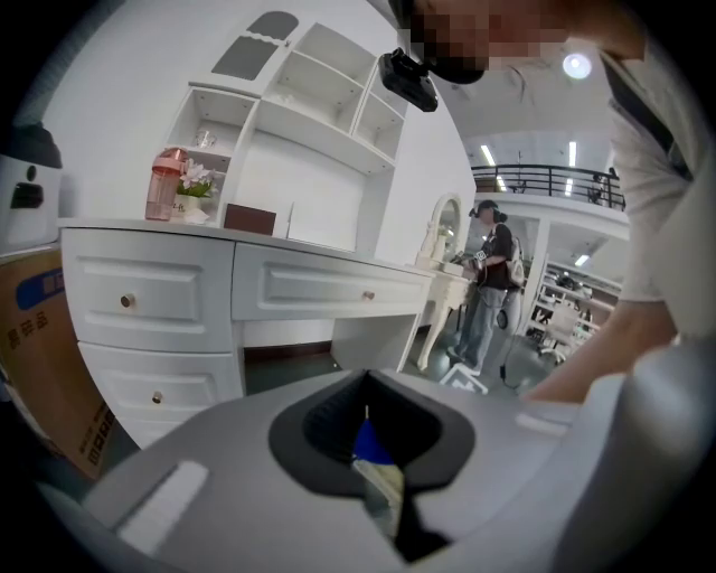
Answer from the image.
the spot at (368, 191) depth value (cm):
94.5
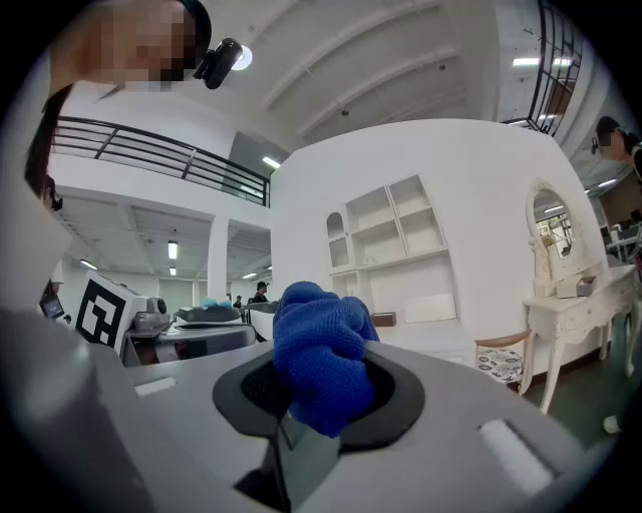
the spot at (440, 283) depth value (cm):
102.0
